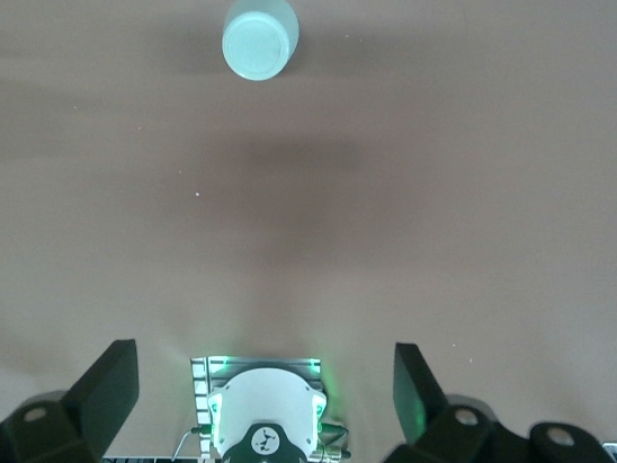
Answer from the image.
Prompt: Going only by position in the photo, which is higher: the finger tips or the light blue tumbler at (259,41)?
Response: the light blue tumbler at (259,41)

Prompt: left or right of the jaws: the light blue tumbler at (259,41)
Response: left

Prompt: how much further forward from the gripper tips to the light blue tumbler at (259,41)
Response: 21.5 cm

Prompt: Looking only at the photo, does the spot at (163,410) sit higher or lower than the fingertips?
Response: lower

